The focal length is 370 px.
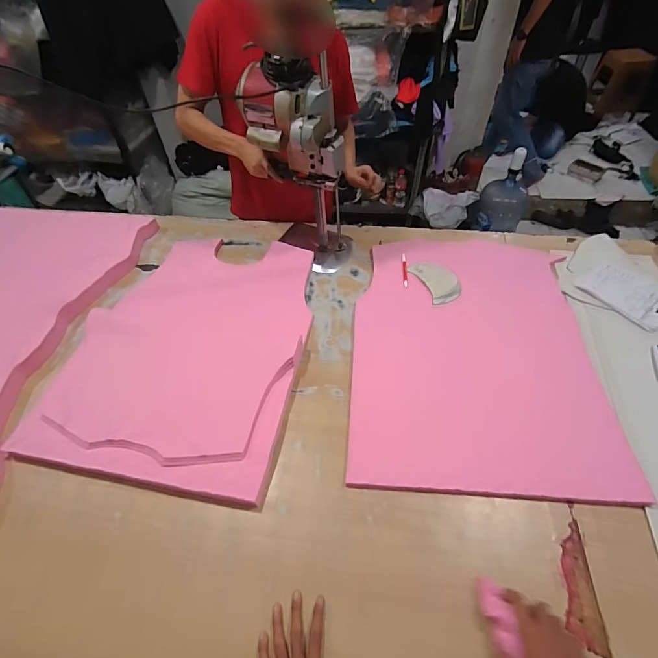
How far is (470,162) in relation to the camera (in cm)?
231.3

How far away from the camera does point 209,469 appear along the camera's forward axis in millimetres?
732

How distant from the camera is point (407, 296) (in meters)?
1.026

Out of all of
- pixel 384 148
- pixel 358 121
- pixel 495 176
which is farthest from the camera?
pixel 495 176

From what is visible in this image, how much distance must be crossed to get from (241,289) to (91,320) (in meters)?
0.390

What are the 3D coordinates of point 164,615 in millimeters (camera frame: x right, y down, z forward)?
(-278, 484, 626)

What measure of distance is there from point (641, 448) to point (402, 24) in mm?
1689

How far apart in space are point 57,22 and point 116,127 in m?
0.530

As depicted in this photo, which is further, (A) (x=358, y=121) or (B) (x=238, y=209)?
(A) (x=358, y=121)

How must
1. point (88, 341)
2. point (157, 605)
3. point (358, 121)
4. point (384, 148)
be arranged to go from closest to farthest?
point (157, 605), point (88, 341), point (358, 121), point (384, 148)

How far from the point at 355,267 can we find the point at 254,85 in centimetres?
53.2

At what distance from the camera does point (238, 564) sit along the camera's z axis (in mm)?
656

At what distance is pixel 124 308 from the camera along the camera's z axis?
1.026 metres

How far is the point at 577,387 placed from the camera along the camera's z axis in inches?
31.83

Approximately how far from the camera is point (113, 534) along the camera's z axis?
0.689m

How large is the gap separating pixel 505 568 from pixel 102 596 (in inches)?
27.17

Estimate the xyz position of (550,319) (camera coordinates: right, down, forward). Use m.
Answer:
(0.562, -0.024, 0.940)

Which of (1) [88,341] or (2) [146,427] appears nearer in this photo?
(2) [146,427]

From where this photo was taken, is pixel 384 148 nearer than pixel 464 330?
No

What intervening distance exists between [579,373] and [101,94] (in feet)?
7.336

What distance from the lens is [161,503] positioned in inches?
28.24

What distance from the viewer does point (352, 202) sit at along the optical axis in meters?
2.264

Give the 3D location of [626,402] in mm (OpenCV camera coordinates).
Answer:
(660, 162, 822)
